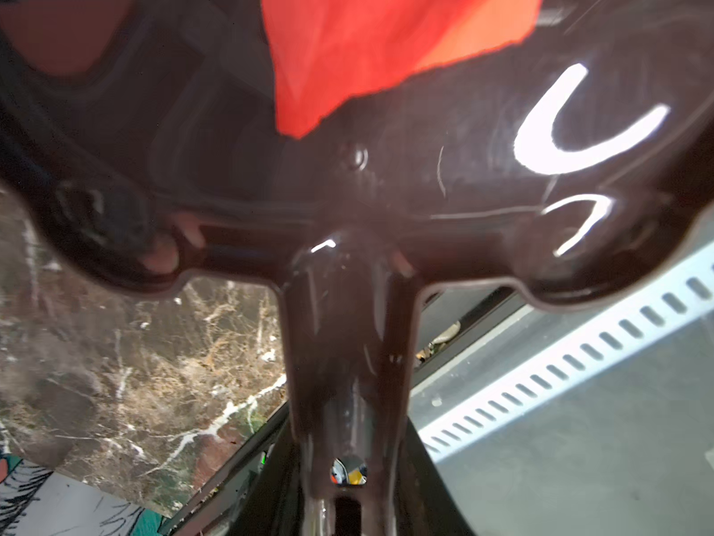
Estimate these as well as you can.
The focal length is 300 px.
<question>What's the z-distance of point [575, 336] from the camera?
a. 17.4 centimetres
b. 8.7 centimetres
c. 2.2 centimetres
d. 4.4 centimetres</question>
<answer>a</answer>
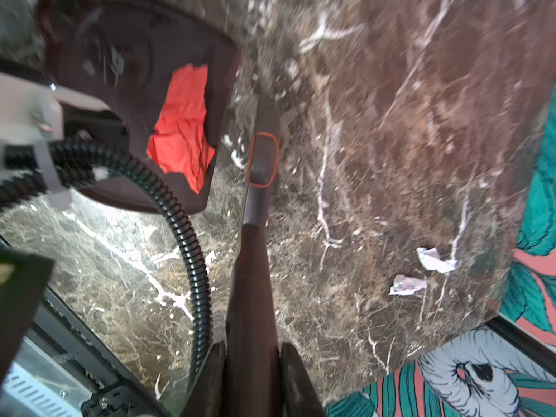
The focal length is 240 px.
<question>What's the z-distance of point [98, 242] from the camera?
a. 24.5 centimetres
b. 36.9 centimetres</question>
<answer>a</answer>
